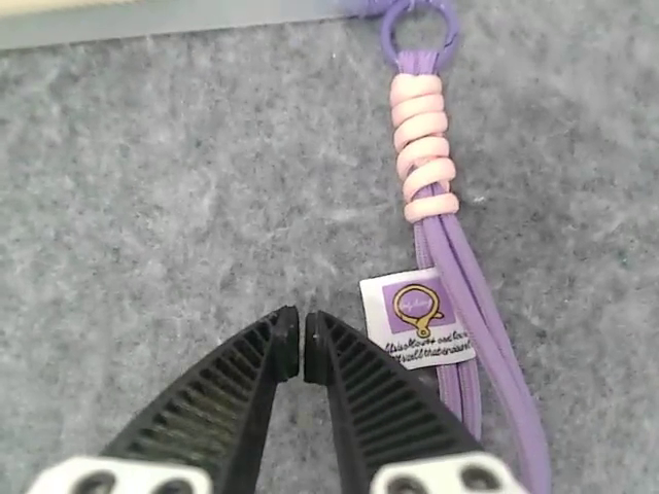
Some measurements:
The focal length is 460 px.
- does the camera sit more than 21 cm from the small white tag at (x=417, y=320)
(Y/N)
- N
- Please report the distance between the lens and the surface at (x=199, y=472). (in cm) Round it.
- 7 cm
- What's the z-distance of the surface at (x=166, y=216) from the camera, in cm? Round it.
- 13 cm
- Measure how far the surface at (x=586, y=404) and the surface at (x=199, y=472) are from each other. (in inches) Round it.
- 5 in
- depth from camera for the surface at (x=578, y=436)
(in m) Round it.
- 0.14 m
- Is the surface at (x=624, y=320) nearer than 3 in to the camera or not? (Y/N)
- N
